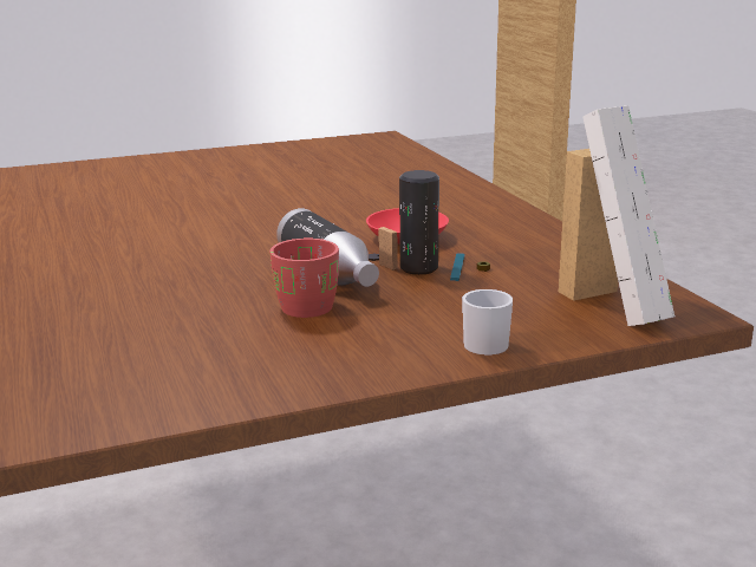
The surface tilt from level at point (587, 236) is 90 deg.
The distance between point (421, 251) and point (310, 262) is 8.0 inches.
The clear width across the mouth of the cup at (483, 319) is 1.9 inches.
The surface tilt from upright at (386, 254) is 0 deg.
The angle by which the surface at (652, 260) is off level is 63 deg.
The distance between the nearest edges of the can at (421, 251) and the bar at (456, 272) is 0.8 inches.
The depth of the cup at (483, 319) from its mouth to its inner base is 1.9 inches.
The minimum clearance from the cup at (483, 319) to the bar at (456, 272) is 6.8 inches.
